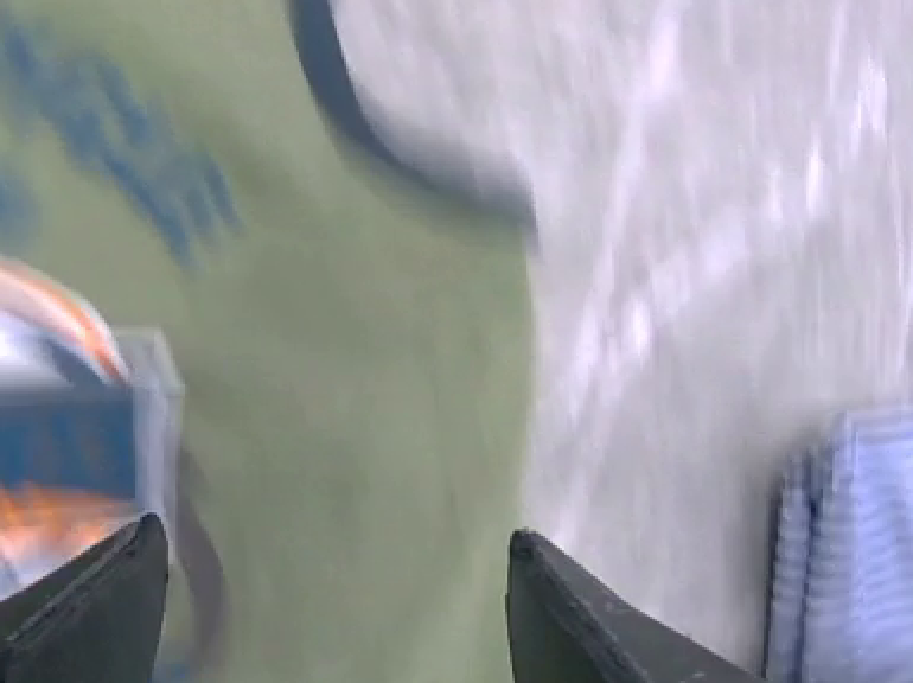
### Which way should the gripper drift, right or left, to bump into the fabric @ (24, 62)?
left

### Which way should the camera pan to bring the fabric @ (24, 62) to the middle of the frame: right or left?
left

